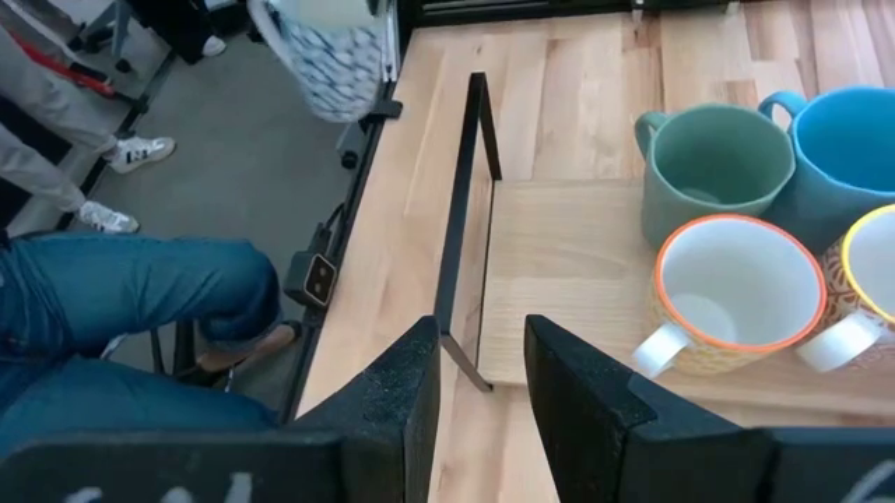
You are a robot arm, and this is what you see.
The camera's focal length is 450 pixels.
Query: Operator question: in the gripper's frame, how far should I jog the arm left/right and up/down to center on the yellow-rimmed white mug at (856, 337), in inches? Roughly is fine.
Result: 8in right, 3in down
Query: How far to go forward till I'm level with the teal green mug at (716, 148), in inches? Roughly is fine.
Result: roughly 10in
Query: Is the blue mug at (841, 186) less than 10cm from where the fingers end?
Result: no
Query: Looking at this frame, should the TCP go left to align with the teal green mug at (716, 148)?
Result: no
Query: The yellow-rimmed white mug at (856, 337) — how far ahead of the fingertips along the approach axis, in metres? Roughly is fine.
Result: roughly 0.11m
